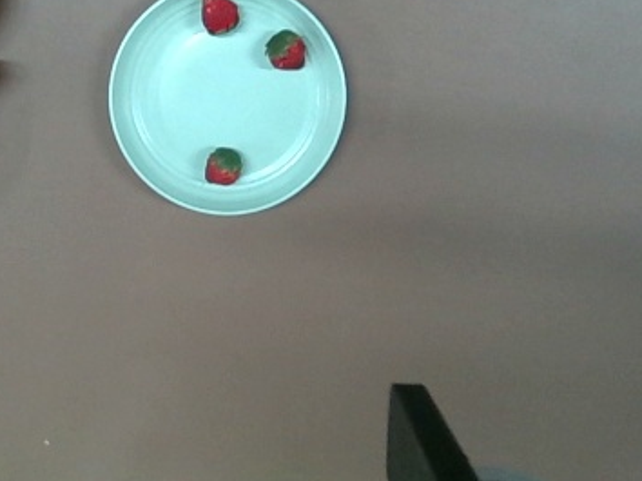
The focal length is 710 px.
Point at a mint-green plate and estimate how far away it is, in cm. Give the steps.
Location: (191, 91)
Opposite edges: (109, 97), (345, 97)
Size in the image = 345 - 109 = 236 px
Actual size ~ 19.9 cm
Distance = focal length * actual size / size in the image = 710 * 19.9 / 236 = 59.9 cm
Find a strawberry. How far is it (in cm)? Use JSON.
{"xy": [218, 9], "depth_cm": 57.0}
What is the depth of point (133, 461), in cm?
68.8
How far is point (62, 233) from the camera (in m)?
0.641
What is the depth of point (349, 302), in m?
0.653
